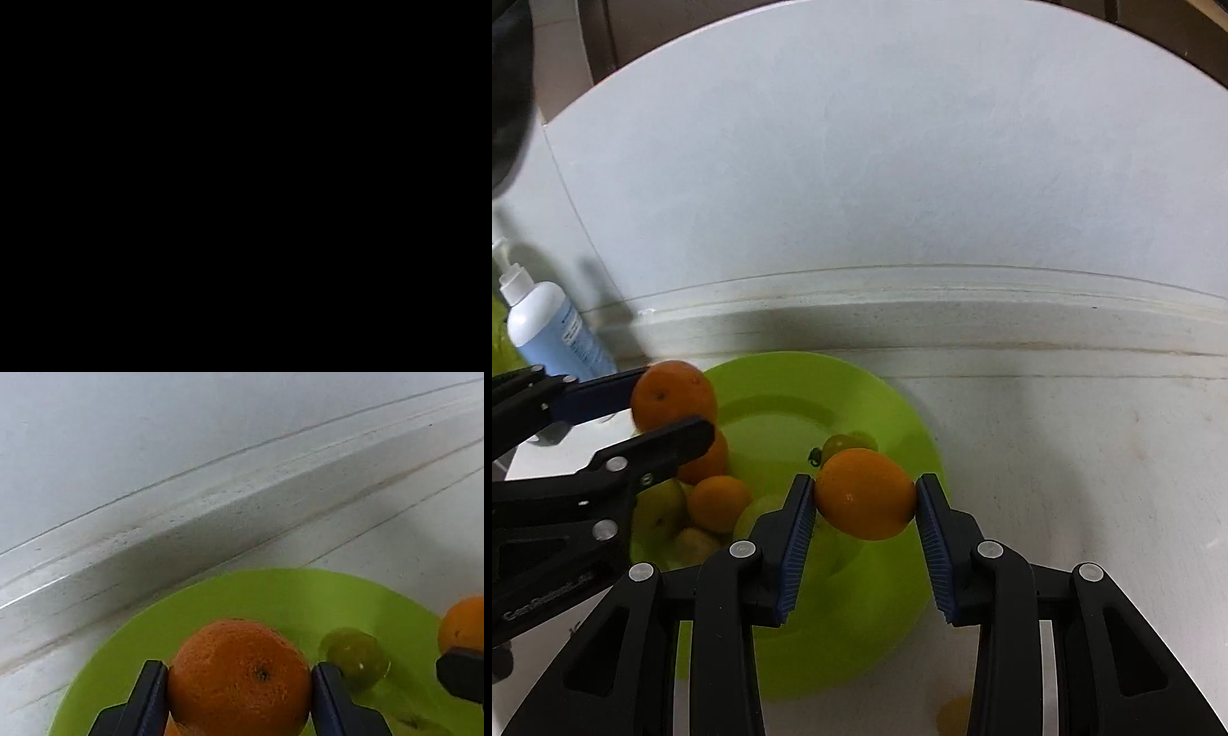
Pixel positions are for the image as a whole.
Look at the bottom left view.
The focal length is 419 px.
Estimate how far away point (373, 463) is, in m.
0.283
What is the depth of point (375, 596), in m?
0.215
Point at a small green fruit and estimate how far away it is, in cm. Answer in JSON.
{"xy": [357, 656], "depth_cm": 18.4}
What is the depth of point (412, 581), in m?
0.247
